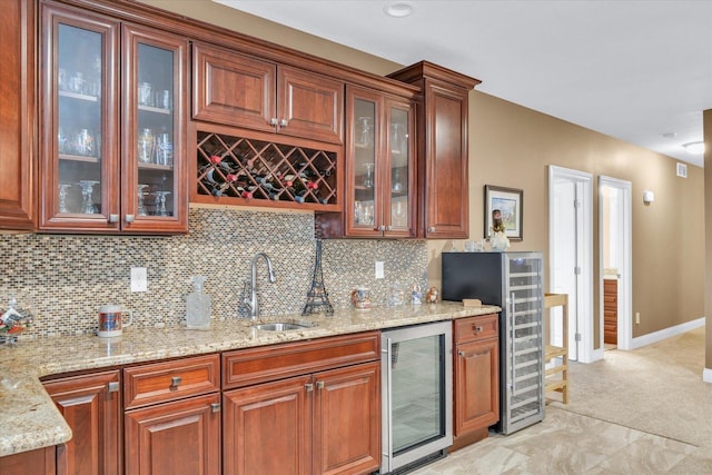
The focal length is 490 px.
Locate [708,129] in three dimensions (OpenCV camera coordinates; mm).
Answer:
(3395, -1041, 4730)

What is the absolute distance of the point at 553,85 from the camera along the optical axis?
4086mm

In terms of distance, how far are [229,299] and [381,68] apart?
2.00 metres

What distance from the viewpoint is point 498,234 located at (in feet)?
12.3

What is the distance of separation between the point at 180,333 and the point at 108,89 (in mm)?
1135

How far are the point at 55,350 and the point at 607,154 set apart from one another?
19.3ft

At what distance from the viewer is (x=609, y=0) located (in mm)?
2691

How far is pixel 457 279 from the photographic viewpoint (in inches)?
144

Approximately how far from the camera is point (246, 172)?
2555mm

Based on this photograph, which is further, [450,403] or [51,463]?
[450,403]

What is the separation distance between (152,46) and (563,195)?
183 inches

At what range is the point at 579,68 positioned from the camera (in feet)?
12.2

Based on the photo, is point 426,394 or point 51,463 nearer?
point 51,463

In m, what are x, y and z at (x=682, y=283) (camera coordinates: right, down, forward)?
(4.81, 0.67, 7.23)

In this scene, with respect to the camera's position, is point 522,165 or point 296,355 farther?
point 522,165

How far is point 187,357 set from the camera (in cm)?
201

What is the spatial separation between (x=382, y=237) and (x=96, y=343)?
5.56 feet

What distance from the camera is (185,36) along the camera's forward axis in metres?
2.33

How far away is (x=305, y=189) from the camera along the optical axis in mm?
2785

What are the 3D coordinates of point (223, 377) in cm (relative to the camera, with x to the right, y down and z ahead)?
(-57, 60, 210)

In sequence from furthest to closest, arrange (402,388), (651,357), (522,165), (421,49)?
1. (651,357)
2. (522,165)
3. (421,49)
4. (402,388)

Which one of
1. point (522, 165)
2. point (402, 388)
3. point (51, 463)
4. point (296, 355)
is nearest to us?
point (51, 463)

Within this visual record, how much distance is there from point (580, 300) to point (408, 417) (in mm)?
3397
